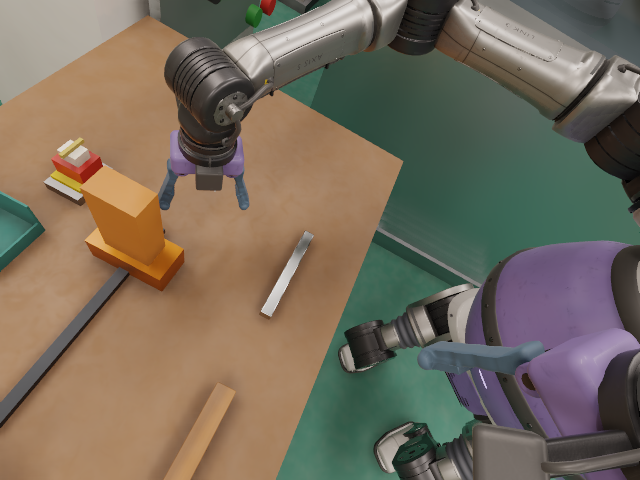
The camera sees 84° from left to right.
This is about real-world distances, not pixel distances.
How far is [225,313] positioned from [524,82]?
535 mm

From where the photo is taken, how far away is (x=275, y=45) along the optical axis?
36.8 centimetres

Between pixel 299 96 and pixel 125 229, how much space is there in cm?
169.7

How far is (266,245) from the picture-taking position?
2.126ft

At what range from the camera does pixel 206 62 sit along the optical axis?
0.334m

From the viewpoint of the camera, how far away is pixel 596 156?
0.455 meters

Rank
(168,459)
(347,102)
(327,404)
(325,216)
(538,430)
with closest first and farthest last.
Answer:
1. (168,459)
2. (538,430)
3. (325,216)
4. (347,102)
5. (327,404)

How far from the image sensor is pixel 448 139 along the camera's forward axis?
1112 mm

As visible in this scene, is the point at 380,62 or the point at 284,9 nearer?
the point at 380,62

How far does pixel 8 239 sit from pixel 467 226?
1328mm

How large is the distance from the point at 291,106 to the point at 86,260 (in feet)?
1.779

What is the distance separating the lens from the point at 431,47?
19.71 inches

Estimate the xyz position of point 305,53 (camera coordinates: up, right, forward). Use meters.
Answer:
(0.207, -0.016, 0.391)

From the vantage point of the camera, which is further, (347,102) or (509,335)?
(347,102)

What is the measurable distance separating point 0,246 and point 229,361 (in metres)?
0.371

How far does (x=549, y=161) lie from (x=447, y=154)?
0.287 metres

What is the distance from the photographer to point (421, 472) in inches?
34.59

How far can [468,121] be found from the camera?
41.07 inches

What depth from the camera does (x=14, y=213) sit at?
53.0 centimetres

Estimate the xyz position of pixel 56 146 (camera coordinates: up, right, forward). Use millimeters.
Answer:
(162, -458, 613)

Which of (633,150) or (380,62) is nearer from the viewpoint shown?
(633,150)

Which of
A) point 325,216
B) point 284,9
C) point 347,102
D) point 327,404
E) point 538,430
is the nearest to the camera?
point 538,430

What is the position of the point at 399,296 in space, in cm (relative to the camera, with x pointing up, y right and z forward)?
(-24.6, 34.7, 154.0)
